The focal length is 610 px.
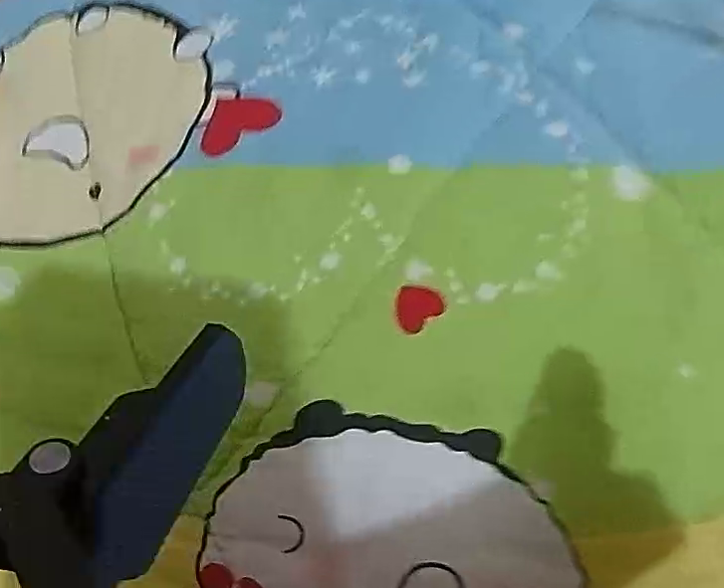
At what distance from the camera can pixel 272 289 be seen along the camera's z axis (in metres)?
0.183

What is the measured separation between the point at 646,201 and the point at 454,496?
112 mm

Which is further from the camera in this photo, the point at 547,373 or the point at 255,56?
the point at 255,56

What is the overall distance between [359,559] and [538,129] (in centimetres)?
15.0

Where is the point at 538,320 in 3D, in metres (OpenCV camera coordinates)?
(0.049, 0.008, 0.168)

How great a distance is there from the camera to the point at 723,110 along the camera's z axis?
7.74 inches

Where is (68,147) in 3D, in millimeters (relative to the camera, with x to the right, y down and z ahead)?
(-119, -51, 222)

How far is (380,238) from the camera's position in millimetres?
188

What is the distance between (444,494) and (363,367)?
0.134ft

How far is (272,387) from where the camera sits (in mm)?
167

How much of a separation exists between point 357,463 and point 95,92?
187 mm

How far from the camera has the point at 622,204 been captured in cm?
18.3

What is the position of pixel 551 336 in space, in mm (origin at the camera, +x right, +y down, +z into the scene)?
(51, 13, 165)

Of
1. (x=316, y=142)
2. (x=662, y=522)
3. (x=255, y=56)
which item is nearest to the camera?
(x=662, y=522)

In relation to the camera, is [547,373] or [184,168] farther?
[184,168]

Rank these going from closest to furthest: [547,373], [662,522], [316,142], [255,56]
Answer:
[662,522], [547,373], [316,142], [255,56]

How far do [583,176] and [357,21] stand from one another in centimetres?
12.1

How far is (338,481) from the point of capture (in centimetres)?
15.3

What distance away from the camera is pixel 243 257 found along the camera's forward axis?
18.9 centimetres

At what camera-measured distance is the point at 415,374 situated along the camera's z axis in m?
0.165

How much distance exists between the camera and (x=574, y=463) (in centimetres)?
14.8

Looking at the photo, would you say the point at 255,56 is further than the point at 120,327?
Yes

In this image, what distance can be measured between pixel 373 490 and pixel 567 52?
0.586 ft
